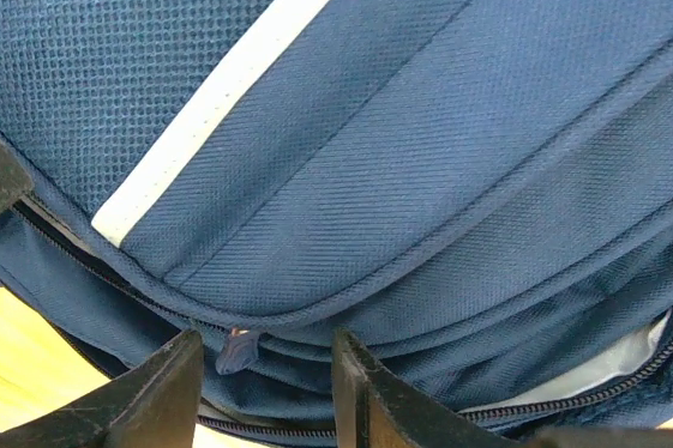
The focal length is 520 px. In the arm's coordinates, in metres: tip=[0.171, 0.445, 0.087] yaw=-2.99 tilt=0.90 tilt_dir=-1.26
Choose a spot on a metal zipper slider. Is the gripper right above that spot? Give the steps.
Metal zipper slider: pixel (240, 352)
Going straight down, the gripper lands at: (269, 344)
Offset right in the image ≈ -0.008 m
Offset up in the image ≈ -0.002 m
Image right, in the arm's axes = (cos(yaw), sin(yaw)) = (cos(-2.99), sin(-2.99)) = (-0.989, -0.151)
Image up, in the arm's axes = (-sin(yaw), cos(yaw)) = (0.151, -0.989)
Move = offset right * image right + offset up * image up = -0.008 * (-0.989, -0.151) + (-0.002) * (0.151, -0.989) = (0.008, 0.003) m
Goal = tip + move = (0.171, 0.445) + (0.008, 0.003) = (0.179, 0.448) m
Length of the move = sqrt(0.008^2 + 0.003^2) = 0.009 m
Lined up (within 0.02 m)? 0.009 < 0.02, so yes
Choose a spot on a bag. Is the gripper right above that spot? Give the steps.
Bag: pixel (476, 179)
Going straight down, the gripper lands at: (269, 344)
Offset right in the image ≈ 0.052 m
Offset up in the image ≈ 0.040 m
Image right, in the arm's axes = (cos(yaw), sin(yaw)) = (cos(-2.99), sin(-2.99)) = (-0.989, -0.151)
Image up, in the arm's axes = (-sin(yaw), cos(yaw)) = (0.151, -0.989)
Move = offset right * image right + offset up * image up = 0.052 * (-0.989, -0.151) + 0.040 * (0.151, -0.989) = (-0.045, -0.047) m
Goal = tip + move = (0.171, 0.445) + (-0.045, -0.047) = (0.126, 0.398) m
Length of the move = sqrt((-0.045)^2 + (-0.047)^2) = 0.065 m
Lined up (within 0.02 m)? 0.065 >= 0.02, so no
